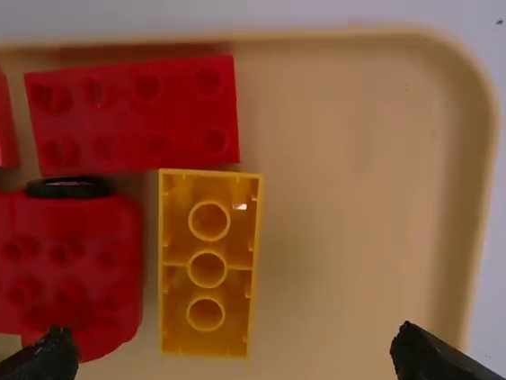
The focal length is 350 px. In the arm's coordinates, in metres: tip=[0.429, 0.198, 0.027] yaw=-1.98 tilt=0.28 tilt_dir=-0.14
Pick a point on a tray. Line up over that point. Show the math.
Tray: pixel (368, 125)
Where the gripper would land: (233, 306)
Offset right in the image: about 0.047 m
Offset up in the image: about 0.061 m
Image right, in the arm's axes = (cos(yaw), sin(yaw)) = (cos(-1.98), sin(-1.98)) = (-0.398, -0.917)
Image up, in the arm's axes = (-sin(yaw), cos(yaw)) = (0.917, -0.398)
Move = offset right * image right + offset up * image up = 0.047 * (-0.398, -0.917) + 0.061 * (0.917, -0.398) = (0.037, -0.067) m
Target = tip + move = (0.429, 0.198) + (0.037, -0.067) = (0.466, 0.131) m
Length of the move = sqrt(0.037^2 + (-0.067)^2) = 0.077 m
Lined up to begin with (within 0.02 m)? 0.077 >= 0.02, so no
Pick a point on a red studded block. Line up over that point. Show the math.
Red studded block: pixel (161, 113)
Where the gripper would land: (233, 306)
Offset right in the image: about -0.021 m
Offset up in the image: about 0.064 m
Image right, in the arm's axes = (cos(yaw), sin(yaw)) = (cos(-1.98), sin(-1.98)) = (-0.398, -0.917)
Image up, in the arm's axes = (-sin(yaw), cos(yaw)) = (0.917, -0.398)
Move = offset right * image right + offset up * image up = -0.021 * (-0.398, -0.917) + 0.064 * (0.917, -0.398) = (0.067, -0.006) m
Target = tip + move = (0.429, 0.198) + (0.067, -0.006) = (0.496, 0.192) m
Length of the move = sqrt(0.067^2 + (-0.006)^2) = 0.067 m
Lined up to begin with (within 0.02 m)? 0.067 >= 0.02, so no
